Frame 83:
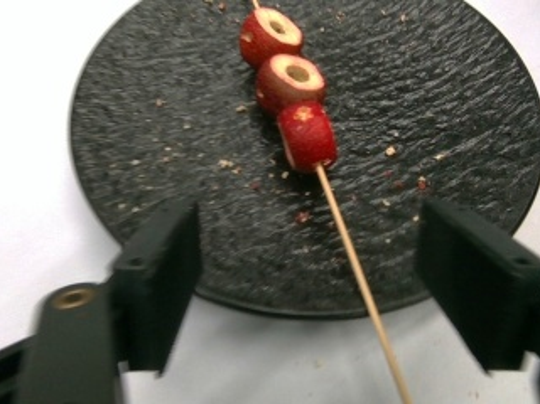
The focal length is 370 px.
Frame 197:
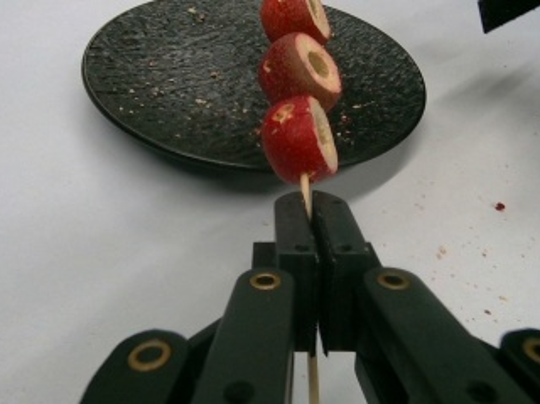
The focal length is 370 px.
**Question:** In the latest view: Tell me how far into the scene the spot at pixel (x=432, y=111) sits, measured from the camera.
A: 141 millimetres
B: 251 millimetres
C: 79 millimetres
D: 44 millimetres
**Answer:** B: 251 millimetres

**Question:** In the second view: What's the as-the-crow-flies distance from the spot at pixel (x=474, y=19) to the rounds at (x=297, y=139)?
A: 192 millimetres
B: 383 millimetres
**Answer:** B: 383 millimetres

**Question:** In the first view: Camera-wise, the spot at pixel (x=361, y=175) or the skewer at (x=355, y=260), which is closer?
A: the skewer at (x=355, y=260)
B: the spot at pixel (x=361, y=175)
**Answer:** A: the skewer at (x=355, y=260)

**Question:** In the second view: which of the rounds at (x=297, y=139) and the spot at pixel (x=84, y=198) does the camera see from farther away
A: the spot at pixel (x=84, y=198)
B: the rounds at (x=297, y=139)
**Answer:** A: the spot at pixel (x=84, y=198)

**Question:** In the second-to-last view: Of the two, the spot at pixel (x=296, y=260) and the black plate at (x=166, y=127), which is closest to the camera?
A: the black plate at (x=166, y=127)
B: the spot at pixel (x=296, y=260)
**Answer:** B: the spot at pixel (x=296, y=260)

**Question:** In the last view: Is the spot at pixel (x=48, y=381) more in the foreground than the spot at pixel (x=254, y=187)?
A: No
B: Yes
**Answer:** B: Yes

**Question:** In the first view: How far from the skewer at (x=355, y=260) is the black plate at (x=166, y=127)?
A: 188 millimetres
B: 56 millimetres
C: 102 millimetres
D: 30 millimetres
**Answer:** C: 102 millimetres

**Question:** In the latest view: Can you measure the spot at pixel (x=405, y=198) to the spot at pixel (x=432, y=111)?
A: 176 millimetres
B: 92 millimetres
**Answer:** B: 92 millimetres

